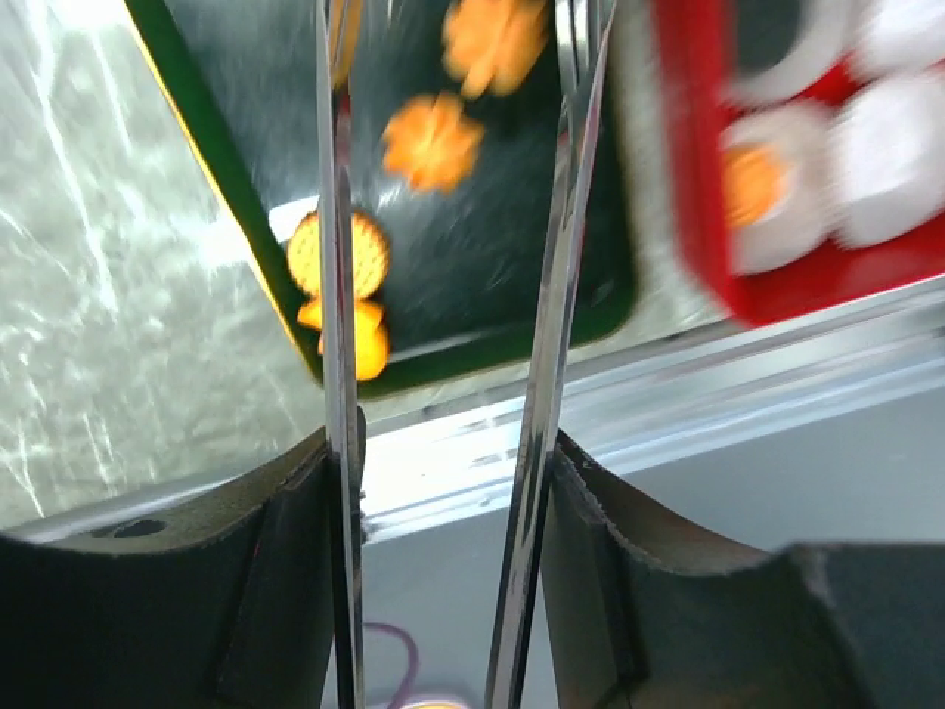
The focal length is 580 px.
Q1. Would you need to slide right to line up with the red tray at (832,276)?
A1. Yes

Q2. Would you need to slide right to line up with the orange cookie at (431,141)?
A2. No

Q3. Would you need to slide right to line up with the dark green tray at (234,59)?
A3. No

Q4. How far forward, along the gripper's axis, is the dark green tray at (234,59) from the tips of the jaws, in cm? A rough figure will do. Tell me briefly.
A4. The approach depth from the fingertips to the dark green tray at (234,59) is about 17cm.

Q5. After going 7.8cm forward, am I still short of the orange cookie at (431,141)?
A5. Yes

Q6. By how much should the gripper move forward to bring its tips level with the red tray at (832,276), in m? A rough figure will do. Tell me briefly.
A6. The gripper's remaining advance to be level with the red tray at (832,276) is 0.13m.

